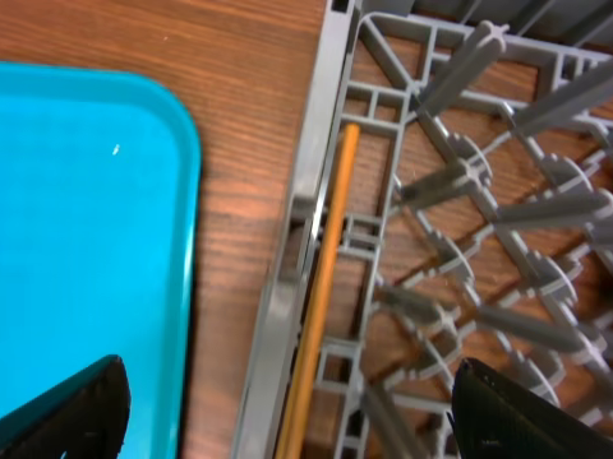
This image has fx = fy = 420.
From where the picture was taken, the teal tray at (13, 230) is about 231 millimeters away.
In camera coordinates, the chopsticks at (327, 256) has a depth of 207 millimeters.
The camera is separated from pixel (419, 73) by 230 millimeters.
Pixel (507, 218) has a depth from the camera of 214 millimeters.
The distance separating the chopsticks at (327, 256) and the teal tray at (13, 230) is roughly 183 millimeters.
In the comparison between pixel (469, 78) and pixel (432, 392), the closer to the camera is pixel (469, 78).
